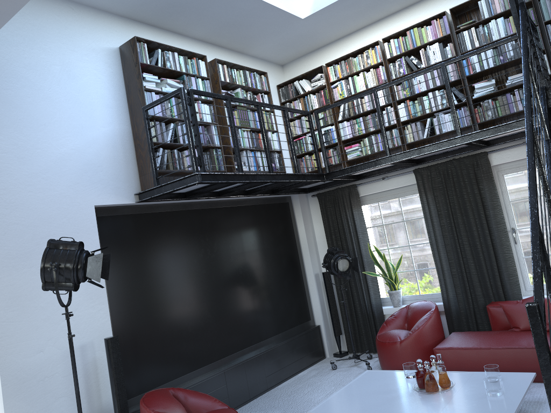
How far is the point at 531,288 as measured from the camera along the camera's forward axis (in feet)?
18.5

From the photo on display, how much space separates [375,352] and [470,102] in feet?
11.7

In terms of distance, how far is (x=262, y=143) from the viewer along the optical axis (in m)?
6.37

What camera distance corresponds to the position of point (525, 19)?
3513 mm

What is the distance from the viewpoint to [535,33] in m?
4.58

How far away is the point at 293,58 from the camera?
24.4 feet

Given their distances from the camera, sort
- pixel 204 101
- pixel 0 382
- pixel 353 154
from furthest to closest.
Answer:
pixel 353 154 → pixel 204 101 → pixel 0 382

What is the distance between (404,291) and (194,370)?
3.10 metres

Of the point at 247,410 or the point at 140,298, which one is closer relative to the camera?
the point at 140,298

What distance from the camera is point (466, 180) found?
5.87 metres

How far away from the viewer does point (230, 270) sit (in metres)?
5.91

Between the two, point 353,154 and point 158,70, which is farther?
point 353,154

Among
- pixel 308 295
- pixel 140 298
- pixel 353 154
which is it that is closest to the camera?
pixel 140 298

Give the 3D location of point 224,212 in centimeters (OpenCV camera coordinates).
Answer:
(-65, 32, 606)

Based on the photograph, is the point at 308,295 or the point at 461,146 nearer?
the point at 461,146

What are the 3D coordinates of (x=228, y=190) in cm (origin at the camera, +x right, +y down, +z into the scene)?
(-56, 4, 570)

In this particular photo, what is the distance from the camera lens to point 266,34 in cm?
640

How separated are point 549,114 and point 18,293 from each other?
433 cm

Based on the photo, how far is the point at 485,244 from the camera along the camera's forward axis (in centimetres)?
573

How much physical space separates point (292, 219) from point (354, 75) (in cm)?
227

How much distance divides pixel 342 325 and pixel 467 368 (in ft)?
7.80

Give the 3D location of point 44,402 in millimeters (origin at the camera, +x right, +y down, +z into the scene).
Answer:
(-1842, 1719, 3808)

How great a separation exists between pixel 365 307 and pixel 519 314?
2122 millimetres
